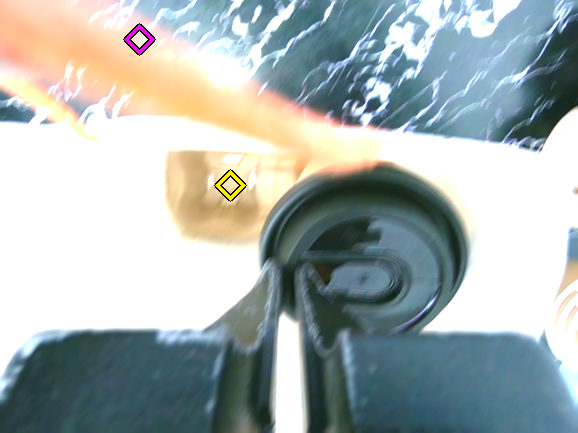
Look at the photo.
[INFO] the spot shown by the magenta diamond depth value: 13.9 inches
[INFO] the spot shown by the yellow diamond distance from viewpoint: 14.8 inches
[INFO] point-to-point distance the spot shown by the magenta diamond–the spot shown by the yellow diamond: 6.8 inches
